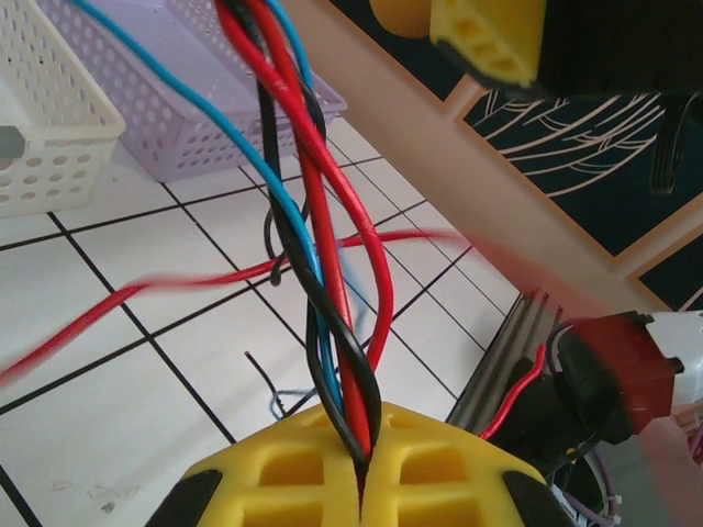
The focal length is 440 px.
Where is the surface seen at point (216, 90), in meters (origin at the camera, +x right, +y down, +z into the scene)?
(-0.167, -0.221, 0.544)

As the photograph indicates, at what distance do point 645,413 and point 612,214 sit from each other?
37.0cm

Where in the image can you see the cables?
[313,198]

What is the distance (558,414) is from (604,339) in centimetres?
7.8

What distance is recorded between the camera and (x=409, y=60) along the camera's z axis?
2.277 feet

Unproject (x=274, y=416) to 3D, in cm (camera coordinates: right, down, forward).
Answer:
(-5.2, 10.5, 30.2)

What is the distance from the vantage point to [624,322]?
0.367 m

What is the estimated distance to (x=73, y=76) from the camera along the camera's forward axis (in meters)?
0.305

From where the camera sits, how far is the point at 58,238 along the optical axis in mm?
301

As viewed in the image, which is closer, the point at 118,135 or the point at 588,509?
the point at 118,135

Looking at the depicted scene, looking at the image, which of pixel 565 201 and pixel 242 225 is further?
pixel 565 201

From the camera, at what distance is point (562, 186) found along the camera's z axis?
0.638 meters

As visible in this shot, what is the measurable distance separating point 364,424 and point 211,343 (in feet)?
0.862

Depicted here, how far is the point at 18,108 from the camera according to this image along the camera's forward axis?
35.1 centimetres

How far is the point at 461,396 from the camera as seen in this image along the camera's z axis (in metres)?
0.424

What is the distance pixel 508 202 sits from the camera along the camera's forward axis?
0.685 metres

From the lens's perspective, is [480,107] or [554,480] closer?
[554,480]

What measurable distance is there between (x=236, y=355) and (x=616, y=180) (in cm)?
56.7
